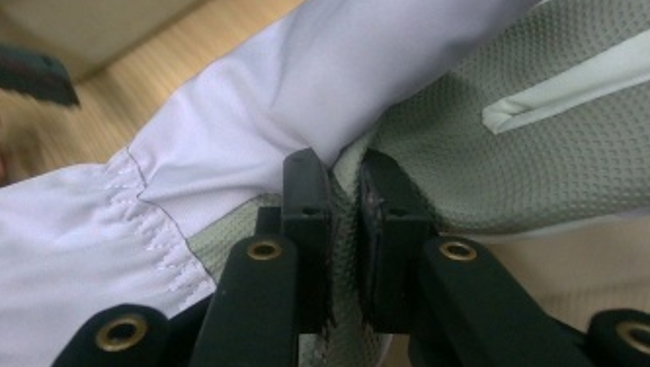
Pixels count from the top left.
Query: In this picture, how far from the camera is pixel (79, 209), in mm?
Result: 139mm
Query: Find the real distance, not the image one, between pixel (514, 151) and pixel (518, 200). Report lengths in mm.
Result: 12mm
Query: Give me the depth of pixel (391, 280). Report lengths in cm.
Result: 8.0cm
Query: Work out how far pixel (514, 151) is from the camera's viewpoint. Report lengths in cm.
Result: 10.2cm
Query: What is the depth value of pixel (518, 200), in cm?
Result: 9.9cm
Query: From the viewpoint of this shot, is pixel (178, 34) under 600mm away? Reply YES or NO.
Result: YES
